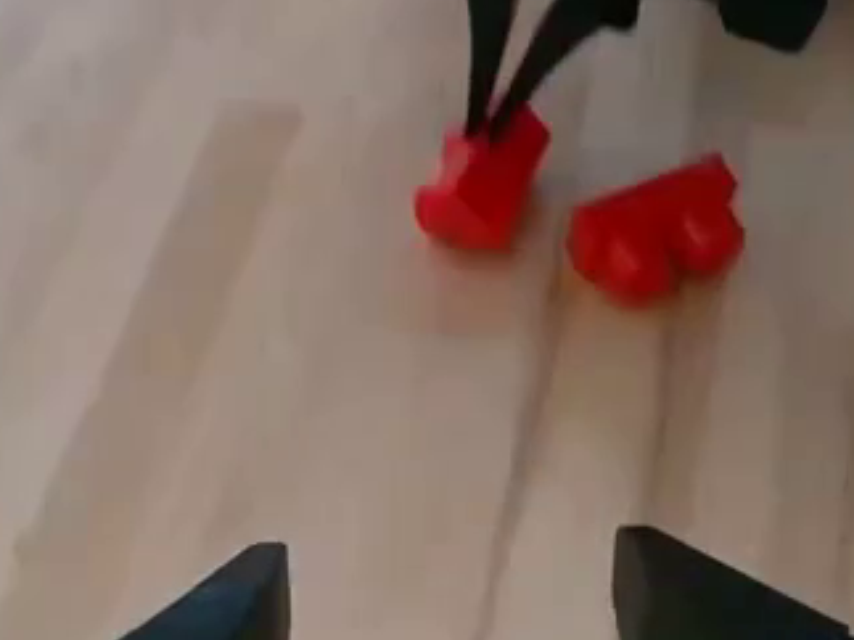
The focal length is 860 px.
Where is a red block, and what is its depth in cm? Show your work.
Position in the image: (466, 204)
Edges: (443, 160), (527, 191)
Span in pixels = √((527 − 443)² + (191 − 160)²) = 90 px
Real span ≈ 3.9 cm
Depth = focal length × real span / span in pixels = 860 × 3.9 / 90 = 37.3 cm
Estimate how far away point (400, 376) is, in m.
0.363
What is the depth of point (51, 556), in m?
0.349
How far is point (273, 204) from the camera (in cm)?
41.8
